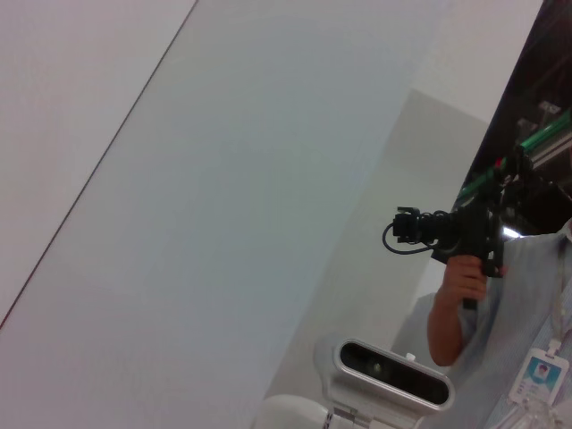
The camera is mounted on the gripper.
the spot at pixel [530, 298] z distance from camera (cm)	100.9
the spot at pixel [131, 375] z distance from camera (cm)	76.6
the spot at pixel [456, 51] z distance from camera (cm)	201.2
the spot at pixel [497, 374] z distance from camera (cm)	98.6
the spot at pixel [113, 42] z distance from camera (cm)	71.1
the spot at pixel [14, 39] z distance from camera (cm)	52.8
